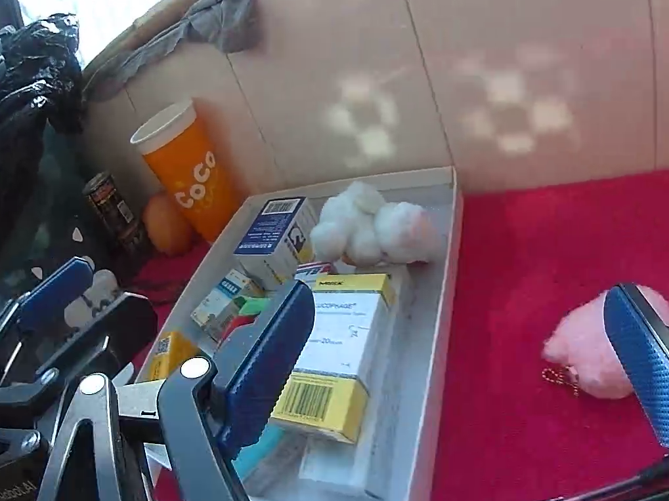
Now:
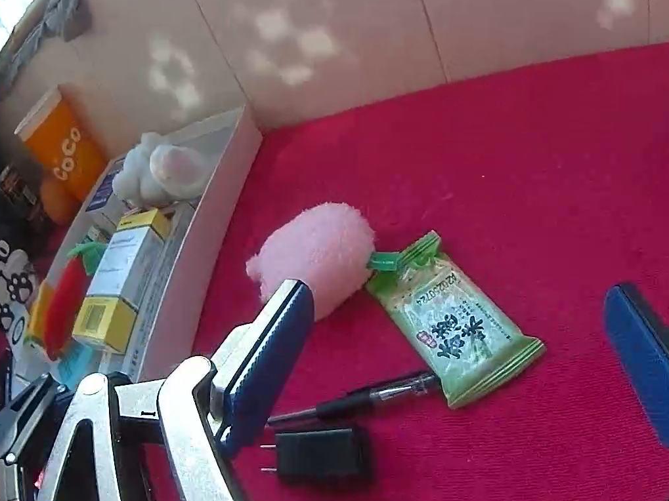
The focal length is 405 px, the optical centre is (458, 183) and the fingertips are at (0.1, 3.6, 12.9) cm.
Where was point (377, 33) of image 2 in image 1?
[607, 115]
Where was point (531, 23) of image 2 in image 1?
out of view
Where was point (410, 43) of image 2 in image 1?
[633, 129]
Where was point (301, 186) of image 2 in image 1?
[528, 260]
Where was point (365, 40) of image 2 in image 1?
[594, 120]
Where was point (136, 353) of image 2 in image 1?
[376, 444]
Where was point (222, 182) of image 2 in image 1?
[455, 251]
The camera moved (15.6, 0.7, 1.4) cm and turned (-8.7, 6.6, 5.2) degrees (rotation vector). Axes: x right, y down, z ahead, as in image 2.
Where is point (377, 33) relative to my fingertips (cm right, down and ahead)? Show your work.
In image 1: (607, 115)
Lens distortion: too large to triangulate
Depth ~ 32.6 cm
Right of the camera ~ -7.0 cm
Down from the camera ~ -12.9 cm
Offset = (right, down, depth) - fingertips = (-7.0, -12.9, 32.6) - (0.1, 3.6, 12.9) = (-7.1, -16.5, 19.7) cm
Is that point where the fingertips would close? no
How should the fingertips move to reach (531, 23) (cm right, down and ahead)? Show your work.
In image 1: out of view, so can't triangulate
Depth ~ 32.3 cm
Right of the camera ~ 6.2 cm
Down from the camera ~ -13.7 cm
Offset = (right, down, depth) - fingertips = (6.2, -13.7, 32.3) - (0.1, 3.6, 12.9) = (6.1, -17.3, 19.4) cm
Is that point where the fingertips would close? no
